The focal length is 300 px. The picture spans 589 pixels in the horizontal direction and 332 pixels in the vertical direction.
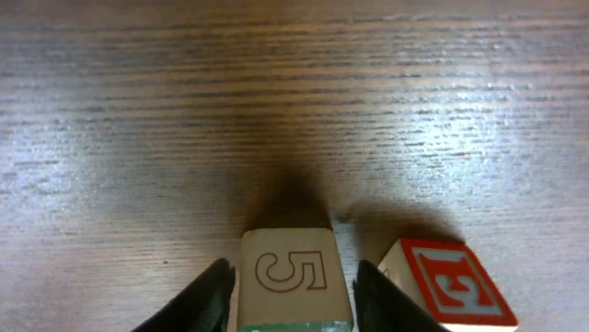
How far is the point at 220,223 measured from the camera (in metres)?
0.092

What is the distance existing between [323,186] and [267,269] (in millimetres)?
28

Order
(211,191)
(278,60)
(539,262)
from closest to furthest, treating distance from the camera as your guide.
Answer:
(278,60) → (211,191) → (539,262)

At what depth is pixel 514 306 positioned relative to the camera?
14.1cm

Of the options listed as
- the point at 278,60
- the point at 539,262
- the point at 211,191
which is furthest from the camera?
the point at 539,262

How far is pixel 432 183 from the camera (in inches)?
3.47

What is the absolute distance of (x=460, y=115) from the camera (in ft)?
0.246

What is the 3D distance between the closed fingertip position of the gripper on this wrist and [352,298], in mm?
39

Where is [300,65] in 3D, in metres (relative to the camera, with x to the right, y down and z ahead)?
(0.002, -0.022, 0.065)

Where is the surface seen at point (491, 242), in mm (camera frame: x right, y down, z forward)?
(73, 28, 108)

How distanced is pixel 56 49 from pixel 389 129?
7.5 cm

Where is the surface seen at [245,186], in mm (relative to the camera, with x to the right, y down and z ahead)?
(-13, 6, 84)

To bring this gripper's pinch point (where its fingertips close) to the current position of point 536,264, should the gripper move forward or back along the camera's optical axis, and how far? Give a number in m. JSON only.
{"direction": "forward", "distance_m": 0.025}

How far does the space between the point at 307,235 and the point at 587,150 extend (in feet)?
0.276

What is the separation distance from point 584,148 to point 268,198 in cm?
9.1

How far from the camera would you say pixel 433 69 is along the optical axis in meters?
0.067

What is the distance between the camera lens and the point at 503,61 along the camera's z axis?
6.7 cm

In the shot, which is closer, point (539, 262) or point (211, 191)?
point (211, 191)

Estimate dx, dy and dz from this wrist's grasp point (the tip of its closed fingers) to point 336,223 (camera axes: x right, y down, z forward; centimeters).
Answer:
(1.4, -1.6, 0.1)

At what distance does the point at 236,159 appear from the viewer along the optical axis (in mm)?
78

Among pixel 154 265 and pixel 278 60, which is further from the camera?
pixel 154 265

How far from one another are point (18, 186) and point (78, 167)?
0.73 inches

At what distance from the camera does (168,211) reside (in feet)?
0.289

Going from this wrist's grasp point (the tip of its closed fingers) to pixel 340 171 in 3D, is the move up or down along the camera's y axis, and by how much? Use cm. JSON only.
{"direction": "up", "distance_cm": 3.3}

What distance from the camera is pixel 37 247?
0.094 meters

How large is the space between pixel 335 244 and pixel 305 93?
0.048 meters
